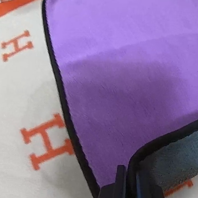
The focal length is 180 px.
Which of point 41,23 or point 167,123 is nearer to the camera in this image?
point 167,123

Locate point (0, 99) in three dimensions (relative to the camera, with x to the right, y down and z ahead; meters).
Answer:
(-0.118, -0.003, 0.188)

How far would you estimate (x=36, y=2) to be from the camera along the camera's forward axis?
0.273 m

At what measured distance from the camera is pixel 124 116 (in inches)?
6.50

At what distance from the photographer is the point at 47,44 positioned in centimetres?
21.4

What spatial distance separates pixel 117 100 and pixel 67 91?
52 mm

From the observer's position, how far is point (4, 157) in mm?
159

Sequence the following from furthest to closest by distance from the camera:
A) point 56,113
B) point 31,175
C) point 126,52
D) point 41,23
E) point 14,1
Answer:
point 14,1 → point 41,23 → point 126,52 → point 56,113 → point 31,175

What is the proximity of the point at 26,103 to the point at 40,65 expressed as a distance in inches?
1.97

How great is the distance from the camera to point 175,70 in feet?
0.608

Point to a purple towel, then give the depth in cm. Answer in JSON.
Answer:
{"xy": [142, 52], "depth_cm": 19.7}

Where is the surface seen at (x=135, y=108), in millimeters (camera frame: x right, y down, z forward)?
(35, 9, 168)

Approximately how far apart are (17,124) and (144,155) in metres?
0.132

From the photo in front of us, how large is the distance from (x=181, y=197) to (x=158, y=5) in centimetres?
26.6

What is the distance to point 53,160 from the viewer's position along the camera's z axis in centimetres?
15.5

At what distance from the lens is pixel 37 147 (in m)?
0.161

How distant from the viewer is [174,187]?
5.28 inches

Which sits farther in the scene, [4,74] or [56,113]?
[4,74]
